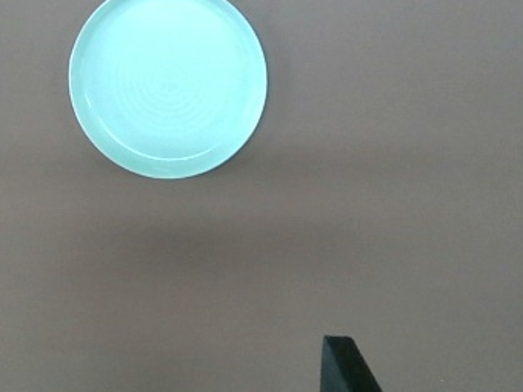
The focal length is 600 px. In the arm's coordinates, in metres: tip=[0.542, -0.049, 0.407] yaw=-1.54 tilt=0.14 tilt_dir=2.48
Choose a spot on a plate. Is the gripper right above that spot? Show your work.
Plate: pixel (168, 62)
Spot straight below the gripper: (211, 106)
Offset right in the image ~ -0.040 m
Offset up in the image ~ 0.042 m
Image right, in the arm's axes = (cos(yaw), sin(yaw)) = (cos(-1.54), sin(-1.54)) = (0.031, -1.000)
Image up, in the arm's axes = (-sin(yaw), cos(yaw)) = (1.000, 0.031)
Move = offset right * image right + offset up * image up = -0.040 * (0.031, -1.000) + 0.042 * (1.000, 0.031) = (0.041, 0.041) m
Target = tip + move = (0.542, -0.049) + (0.041, 0.041) = (0.583, -0.008) m
Distance to move = sqrt(0.041**2 + 0.041**2) = 0.058 m
Lined up (within 0.02 m)? 0.058 >= 0.02, so no
